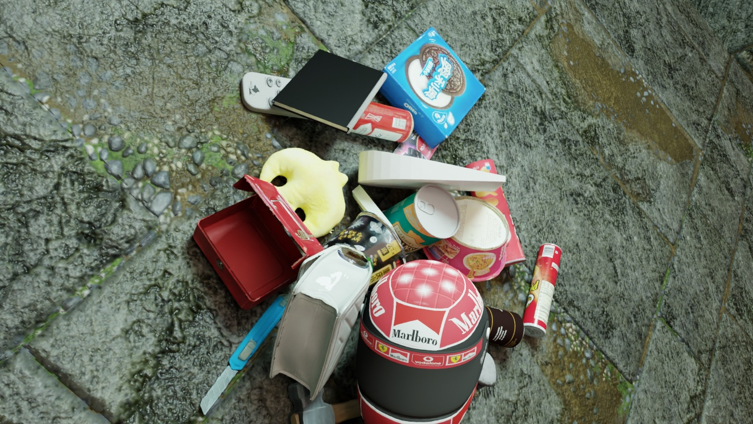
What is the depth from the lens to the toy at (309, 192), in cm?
94.6
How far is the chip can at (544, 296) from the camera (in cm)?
118.8
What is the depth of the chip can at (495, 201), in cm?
116.8
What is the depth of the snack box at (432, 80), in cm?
119.3
